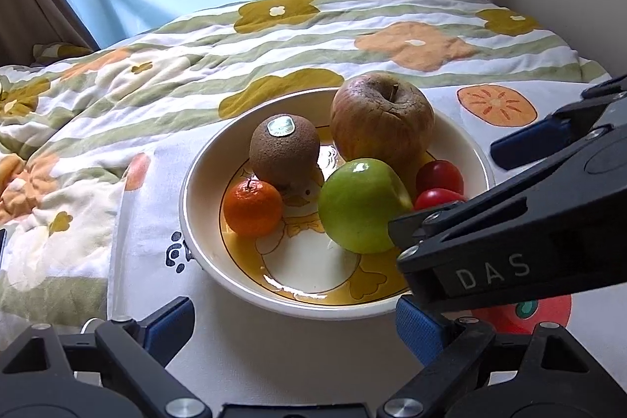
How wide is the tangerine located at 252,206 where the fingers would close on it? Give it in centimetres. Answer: 3.7
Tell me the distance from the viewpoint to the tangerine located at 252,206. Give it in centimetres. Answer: 22.2
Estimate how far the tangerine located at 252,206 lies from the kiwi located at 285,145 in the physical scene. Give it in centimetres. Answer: 4.9
